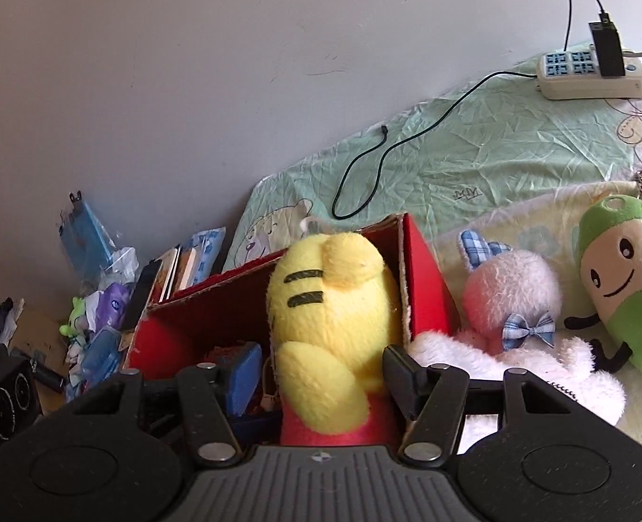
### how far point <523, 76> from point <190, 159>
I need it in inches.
26.0 in

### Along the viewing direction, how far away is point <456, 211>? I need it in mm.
368 mm

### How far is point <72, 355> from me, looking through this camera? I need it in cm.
80.6 cm

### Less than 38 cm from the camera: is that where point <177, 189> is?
no

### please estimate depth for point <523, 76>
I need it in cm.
43.2 cm

